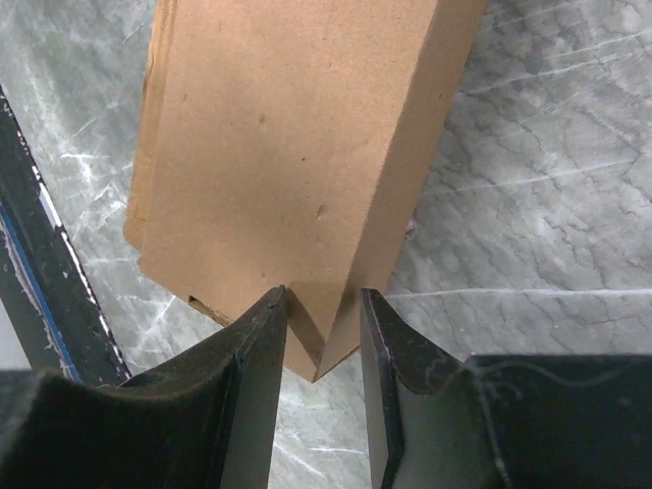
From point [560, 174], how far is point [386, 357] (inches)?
4.0 in
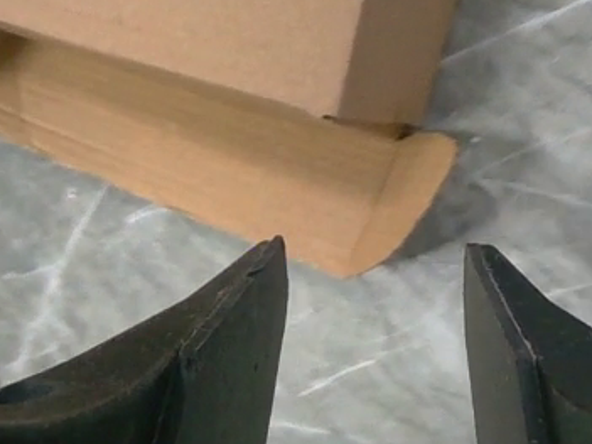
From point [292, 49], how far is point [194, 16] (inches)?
1.3 in
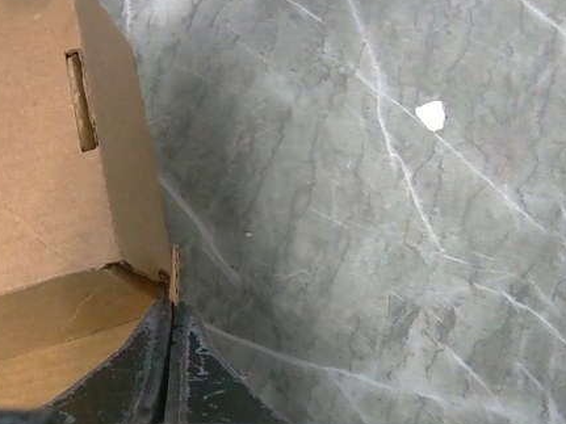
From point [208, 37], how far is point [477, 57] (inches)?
3.5 in
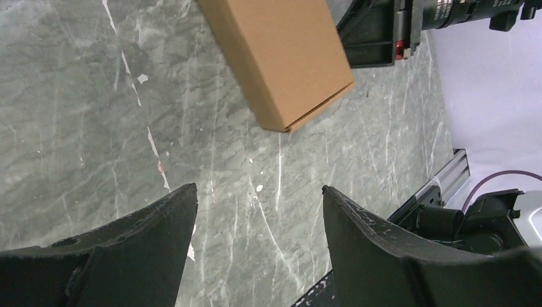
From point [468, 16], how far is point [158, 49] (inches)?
11.8 in
